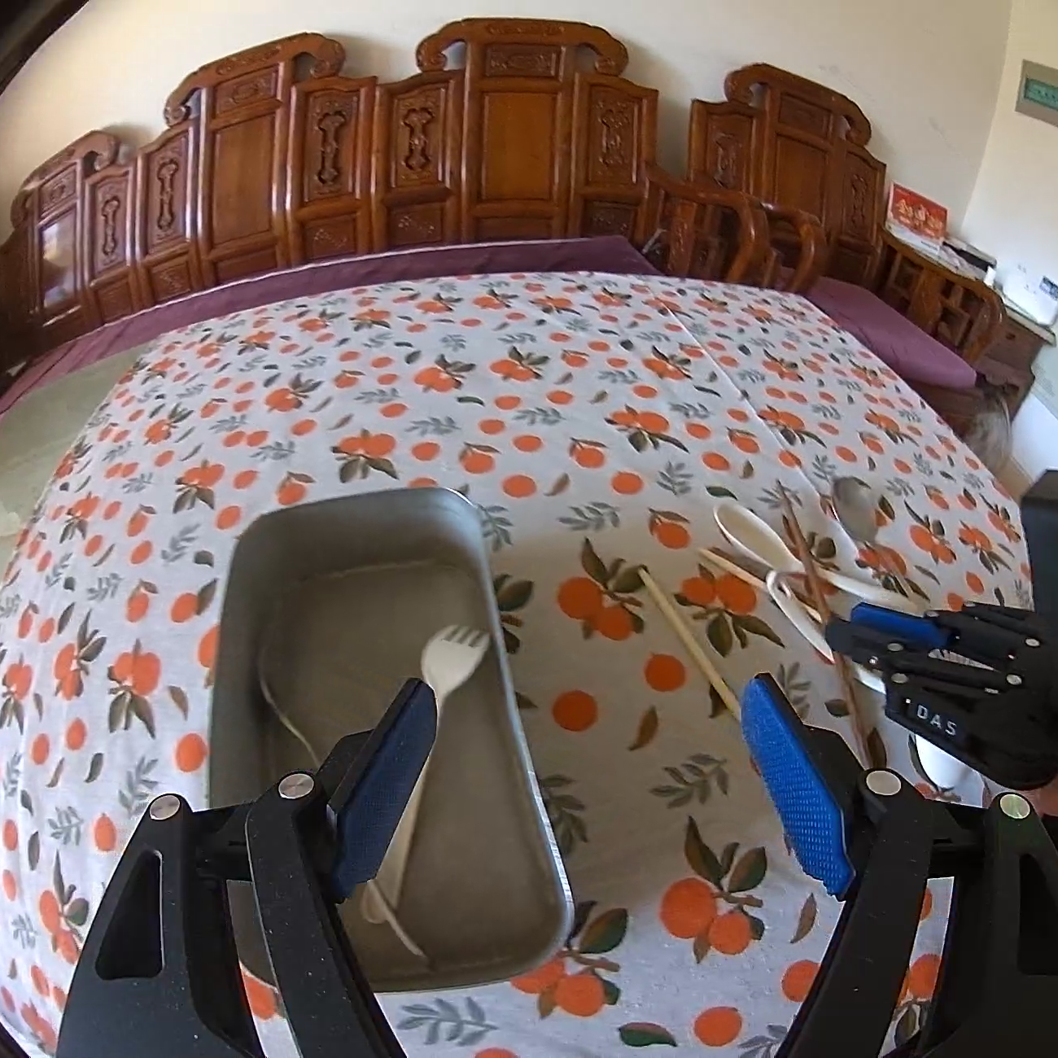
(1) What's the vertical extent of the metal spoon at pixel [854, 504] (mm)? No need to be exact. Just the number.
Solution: 19
